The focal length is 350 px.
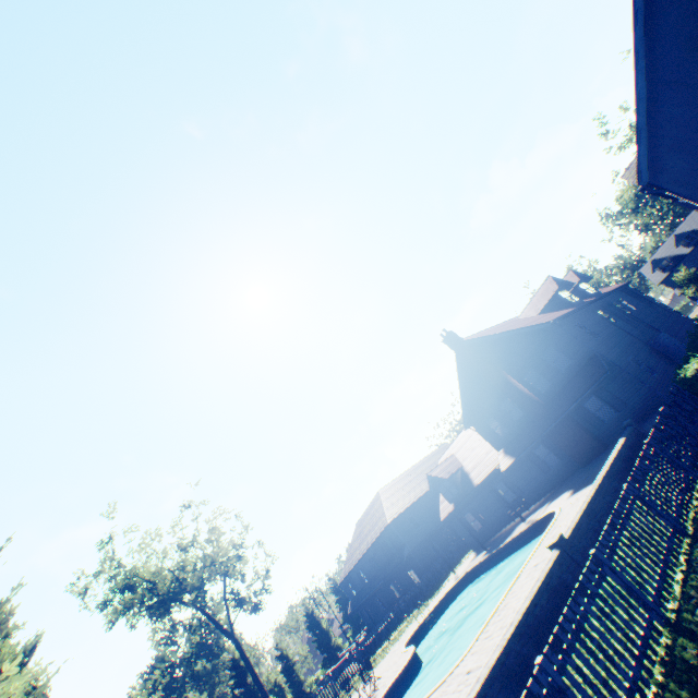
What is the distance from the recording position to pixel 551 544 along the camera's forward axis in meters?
9.91

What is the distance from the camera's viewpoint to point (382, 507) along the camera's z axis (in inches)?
1673

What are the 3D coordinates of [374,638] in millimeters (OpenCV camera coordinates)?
(2034, 22985, 27703)

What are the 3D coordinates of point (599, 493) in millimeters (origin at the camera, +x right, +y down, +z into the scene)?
(8444, 4875, 11773)

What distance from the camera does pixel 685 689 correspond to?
14.4 ft

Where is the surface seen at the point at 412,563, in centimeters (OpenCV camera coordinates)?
(681, 2287, 3725)

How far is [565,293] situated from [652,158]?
1553 centimetres

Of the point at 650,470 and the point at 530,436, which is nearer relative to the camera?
the point at 650,470

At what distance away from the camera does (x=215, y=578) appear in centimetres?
3912

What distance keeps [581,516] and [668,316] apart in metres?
29.6

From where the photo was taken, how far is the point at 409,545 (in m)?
37.3

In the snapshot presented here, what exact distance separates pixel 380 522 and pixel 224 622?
751 inches

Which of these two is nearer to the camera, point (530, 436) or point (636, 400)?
point (636, 400)

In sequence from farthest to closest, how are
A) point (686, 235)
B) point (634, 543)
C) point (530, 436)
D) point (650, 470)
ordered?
point (686, 235) > point (530, 436) > point (650, 470) > point (634, 543)

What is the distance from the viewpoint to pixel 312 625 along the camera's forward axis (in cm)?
5059

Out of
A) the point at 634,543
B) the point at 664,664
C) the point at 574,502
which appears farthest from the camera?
the point at 574,502

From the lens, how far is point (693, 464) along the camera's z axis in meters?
9.13

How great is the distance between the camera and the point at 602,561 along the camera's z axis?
243 inches

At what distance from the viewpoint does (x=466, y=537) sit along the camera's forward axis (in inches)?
1215

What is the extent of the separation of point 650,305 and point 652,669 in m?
35.8

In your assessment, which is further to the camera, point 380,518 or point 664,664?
point 380,518

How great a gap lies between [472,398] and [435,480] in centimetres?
991

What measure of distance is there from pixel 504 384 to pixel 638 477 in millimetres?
16585
